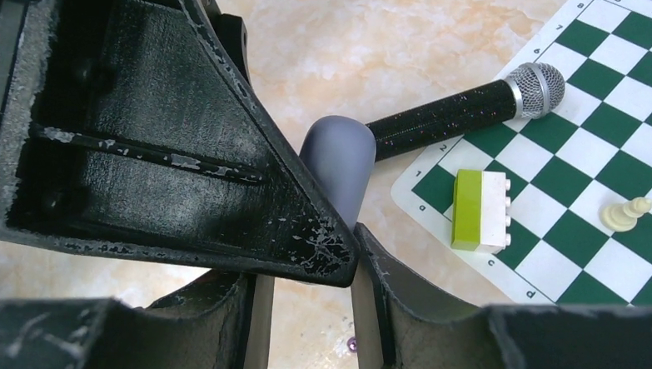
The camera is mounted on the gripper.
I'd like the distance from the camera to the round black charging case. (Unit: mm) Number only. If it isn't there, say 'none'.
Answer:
none
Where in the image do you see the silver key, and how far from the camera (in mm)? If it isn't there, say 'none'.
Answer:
none
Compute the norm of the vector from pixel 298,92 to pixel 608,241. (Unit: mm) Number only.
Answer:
332
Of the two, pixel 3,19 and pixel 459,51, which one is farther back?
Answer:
pixel 459,51
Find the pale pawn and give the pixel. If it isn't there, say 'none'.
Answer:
626,213
